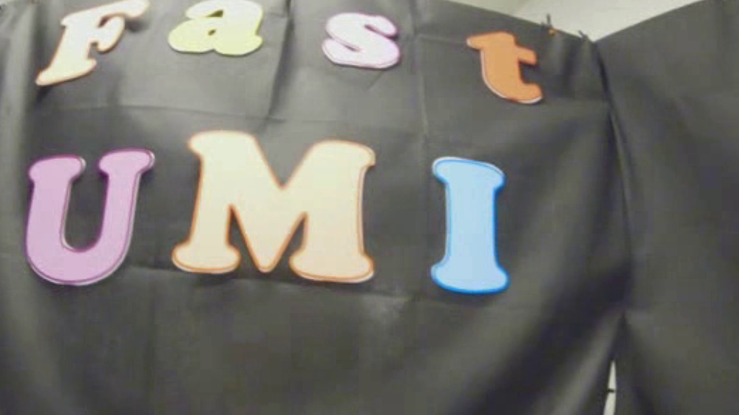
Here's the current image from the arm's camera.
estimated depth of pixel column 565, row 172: 93.3 centimeters
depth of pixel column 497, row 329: 75.8 centimeters
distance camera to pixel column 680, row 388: 67.5 centimeters
